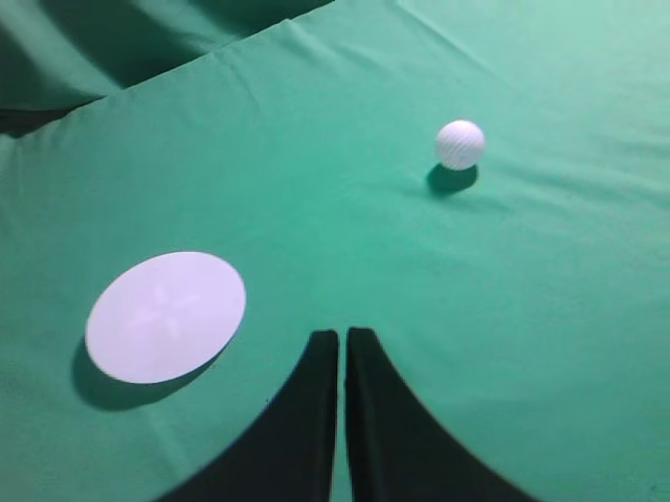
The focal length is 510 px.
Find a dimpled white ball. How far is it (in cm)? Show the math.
Pixel: (459, 140)
Edge pixels: (460, 120), (460, 169)
Span in pixels = 169 - 120 = 49 px
True span ≈ 3.9 cm
Distance = focal length * true span / span in pixels = 510 * 3.9 / 49 = 40.6 cm
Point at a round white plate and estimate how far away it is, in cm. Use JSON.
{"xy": [171, 313], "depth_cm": 39.4}
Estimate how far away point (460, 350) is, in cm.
32.8
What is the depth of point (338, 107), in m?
0.543
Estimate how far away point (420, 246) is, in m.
0.392
